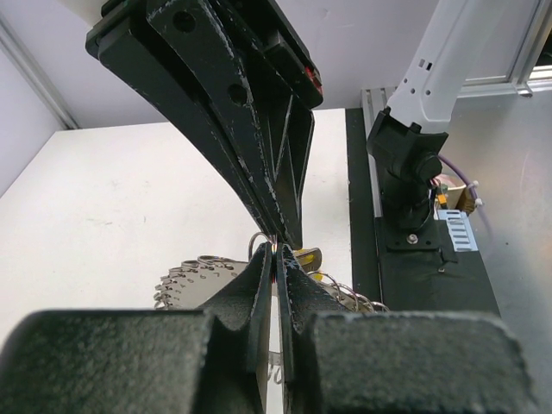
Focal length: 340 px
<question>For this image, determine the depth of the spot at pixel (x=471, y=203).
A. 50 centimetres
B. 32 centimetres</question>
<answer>A</answer>
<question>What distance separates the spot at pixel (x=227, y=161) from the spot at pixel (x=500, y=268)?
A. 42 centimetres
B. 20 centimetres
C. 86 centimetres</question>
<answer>A</answer>
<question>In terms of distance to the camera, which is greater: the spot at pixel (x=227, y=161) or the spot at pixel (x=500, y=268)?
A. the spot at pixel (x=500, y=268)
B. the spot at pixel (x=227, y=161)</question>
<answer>A</answer>
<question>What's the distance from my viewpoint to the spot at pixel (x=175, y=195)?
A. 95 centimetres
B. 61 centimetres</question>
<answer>B</answer>
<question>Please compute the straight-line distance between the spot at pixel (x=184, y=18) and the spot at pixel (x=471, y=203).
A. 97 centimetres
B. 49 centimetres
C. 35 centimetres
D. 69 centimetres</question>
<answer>B</answer>
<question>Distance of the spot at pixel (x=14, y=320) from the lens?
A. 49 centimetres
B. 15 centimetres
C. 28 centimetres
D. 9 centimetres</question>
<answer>A</answer>
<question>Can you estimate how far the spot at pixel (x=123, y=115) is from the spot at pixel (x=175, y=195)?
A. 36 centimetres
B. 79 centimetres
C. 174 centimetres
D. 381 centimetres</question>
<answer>A</answer>
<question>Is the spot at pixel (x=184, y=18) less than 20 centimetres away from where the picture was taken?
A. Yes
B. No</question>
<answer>A</answer>
